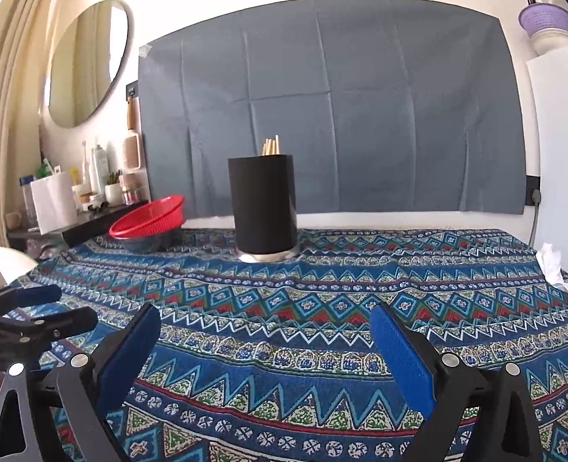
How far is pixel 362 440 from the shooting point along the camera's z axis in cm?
11.8

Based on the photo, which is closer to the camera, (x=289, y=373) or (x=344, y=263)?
(x=289, y=373)

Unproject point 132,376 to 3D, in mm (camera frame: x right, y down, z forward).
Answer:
(-52, 52, 69)

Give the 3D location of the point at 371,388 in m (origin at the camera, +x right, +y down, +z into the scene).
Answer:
(0.067, 0.115, 0.160)

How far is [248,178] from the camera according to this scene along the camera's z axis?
0.38m

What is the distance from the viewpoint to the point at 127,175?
713 millimetres

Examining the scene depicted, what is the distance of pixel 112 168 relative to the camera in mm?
762

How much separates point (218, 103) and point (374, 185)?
469 mm

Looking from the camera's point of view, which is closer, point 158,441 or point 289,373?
point 158,441

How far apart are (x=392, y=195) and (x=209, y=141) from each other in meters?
0.51

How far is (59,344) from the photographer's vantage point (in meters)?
0.19

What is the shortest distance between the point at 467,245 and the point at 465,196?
0.901ft

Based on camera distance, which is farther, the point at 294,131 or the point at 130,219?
the point at 294,131

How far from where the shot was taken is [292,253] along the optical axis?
428 millimetres

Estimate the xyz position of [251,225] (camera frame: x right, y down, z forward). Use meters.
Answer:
(-0.051, -0.009, 0.406)

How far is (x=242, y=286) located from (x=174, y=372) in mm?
163

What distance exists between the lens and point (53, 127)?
2.526 feet

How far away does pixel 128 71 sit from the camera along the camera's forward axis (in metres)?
0.66

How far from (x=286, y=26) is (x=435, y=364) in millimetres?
756

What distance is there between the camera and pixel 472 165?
1.788 ft

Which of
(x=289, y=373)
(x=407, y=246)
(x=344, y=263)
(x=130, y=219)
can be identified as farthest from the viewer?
(x=130, y=219)

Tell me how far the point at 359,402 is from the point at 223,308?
0.604 feet

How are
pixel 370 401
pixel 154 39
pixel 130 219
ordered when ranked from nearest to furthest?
pixel 370 401 < pixel 130 219 < pixel 154 39
